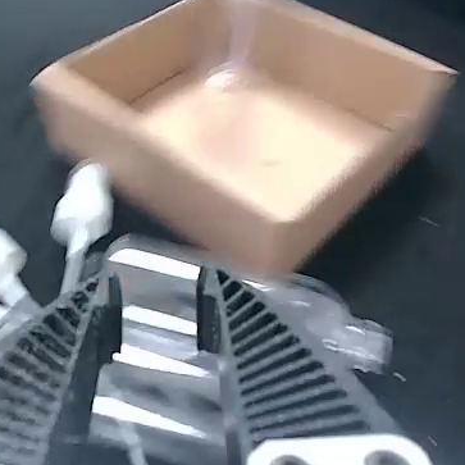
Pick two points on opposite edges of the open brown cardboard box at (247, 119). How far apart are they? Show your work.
Physical size ~ 17.6 cm
Endpoints: (92, 44), (381, 184)
Size in the image = sqrt((381 - 92)**2 + (184 - 44)**2) = 321 px
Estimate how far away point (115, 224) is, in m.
0.301
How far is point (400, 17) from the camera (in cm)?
43.2
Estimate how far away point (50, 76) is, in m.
0.311
